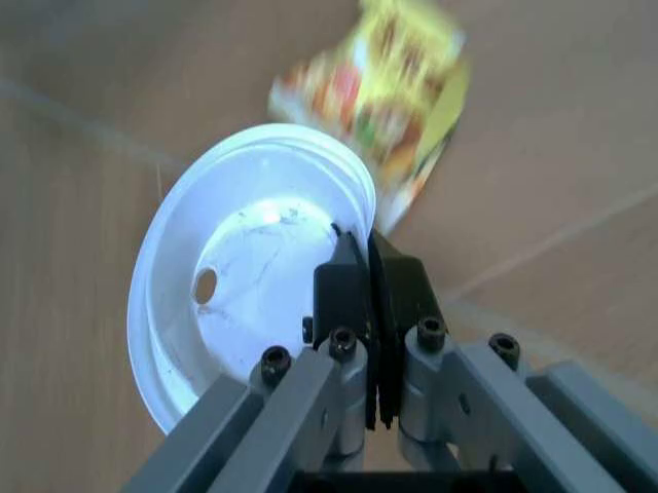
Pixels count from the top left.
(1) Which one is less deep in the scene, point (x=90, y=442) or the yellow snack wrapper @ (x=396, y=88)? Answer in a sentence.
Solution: The nearer to the camera, of point (x=90, y=442) and the yellow snack wrapper @ (x=396, y=88), is point (x=90, y=442).
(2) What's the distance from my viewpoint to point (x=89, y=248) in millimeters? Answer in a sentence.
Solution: Relative to the camera, point (x=89, y=248) sits at a depth of 224 millimetres.
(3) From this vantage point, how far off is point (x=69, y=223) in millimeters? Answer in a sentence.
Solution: From the lens, point (x=69, y=223) is about 233 millimetres away.
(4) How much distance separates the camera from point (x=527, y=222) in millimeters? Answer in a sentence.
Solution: The depth at point (x=527, y=222) is 190 millimetres.
